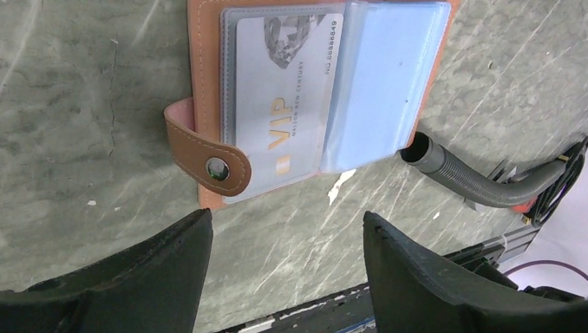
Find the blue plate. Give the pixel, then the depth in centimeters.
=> I can't answer that: there isn't a blue plate in the photo.
